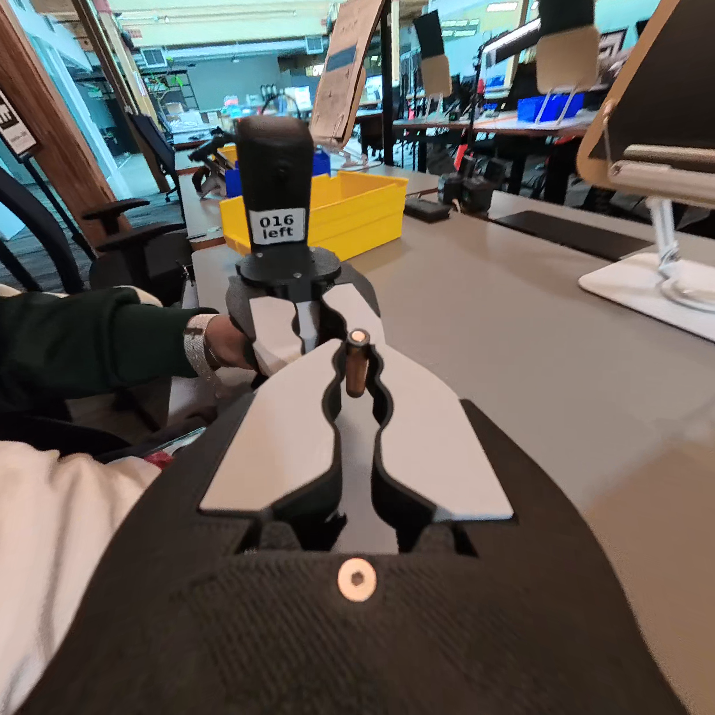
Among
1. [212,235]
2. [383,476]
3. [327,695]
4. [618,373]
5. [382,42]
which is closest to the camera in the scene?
[327,695]

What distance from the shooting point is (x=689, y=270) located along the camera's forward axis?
42.5 cm

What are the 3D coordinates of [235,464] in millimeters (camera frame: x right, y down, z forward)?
(-29, 25, 73)

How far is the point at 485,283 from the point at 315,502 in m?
0.461

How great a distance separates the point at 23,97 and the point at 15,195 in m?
0.796

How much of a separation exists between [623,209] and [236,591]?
125.67 inches

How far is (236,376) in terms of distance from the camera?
35.8 centimetres

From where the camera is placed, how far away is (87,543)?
8.29 inches

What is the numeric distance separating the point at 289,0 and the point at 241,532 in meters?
7.323

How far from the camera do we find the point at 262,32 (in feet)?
16.490

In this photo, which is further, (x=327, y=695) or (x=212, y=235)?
(x=212, y=235)

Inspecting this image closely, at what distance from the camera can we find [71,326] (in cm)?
29.0

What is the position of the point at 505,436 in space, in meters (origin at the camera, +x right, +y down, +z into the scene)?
(0.039, 0.021, 0.083)

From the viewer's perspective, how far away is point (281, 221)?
22.8cm

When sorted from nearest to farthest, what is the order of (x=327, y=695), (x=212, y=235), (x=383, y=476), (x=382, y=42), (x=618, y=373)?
(x=327, y=695) → (x=383, y=476) → (x=618, y=373) → (x=212, y=235) → (x=382, y=42)

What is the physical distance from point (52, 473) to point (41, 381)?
95 mm

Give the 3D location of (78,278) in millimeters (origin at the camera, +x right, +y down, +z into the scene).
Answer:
(-831, -231, 941)

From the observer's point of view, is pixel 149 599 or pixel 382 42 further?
pixel 382 42

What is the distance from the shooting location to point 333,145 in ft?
3.730

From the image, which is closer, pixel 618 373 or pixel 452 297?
pixel 618 373

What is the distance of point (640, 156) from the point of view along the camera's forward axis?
0.325 metres

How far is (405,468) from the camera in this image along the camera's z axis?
73 mm

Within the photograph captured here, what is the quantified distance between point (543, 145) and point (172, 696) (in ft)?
8.012
